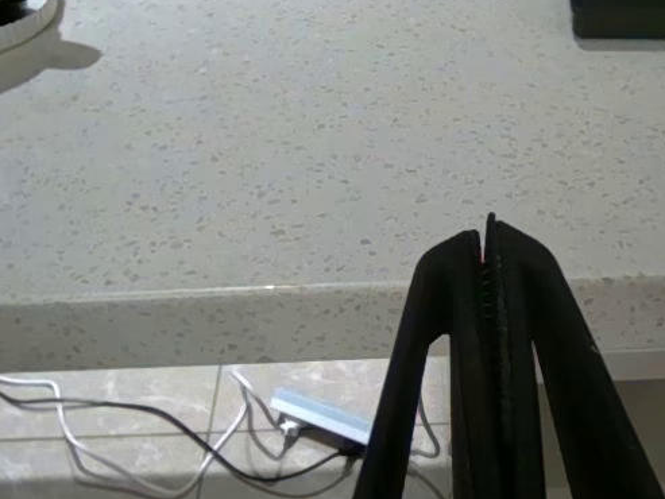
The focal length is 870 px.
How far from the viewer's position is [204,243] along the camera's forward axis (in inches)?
13.15

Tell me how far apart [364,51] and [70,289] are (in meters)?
0.20

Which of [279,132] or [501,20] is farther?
[501,20]

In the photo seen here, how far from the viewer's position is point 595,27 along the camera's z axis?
1.396 feet

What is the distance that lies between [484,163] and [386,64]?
97 millimetres

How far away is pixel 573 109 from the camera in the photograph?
382 mm

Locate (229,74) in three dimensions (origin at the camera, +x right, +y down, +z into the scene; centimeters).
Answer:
(-5.0, -8.6, 43.6)

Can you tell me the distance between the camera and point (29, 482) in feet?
4.13

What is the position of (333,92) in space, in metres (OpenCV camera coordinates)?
(0.001, -0.074, 0.413)

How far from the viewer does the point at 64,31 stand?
0.49 meters

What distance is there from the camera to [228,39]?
463mm

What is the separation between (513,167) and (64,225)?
18.2 centimetres

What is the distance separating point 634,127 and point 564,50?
73mm

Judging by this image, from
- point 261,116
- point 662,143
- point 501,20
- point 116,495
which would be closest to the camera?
point 662,143

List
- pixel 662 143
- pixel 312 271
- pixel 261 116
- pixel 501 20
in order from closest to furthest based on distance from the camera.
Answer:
pixel 312 271, pixel 662 143, pixel 261 116, pixel 501 20

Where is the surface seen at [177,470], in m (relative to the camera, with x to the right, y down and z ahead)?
(-0.224, 0.321, 1.266)

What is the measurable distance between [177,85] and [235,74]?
0.093 feet

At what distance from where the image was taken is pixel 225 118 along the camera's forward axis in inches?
15.94

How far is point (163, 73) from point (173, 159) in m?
0.08

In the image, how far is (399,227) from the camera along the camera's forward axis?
13.02 inches

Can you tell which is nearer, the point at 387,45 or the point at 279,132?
the point at 279,132

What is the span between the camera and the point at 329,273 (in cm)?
31.5

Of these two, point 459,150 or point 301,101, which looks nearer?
point 459,150
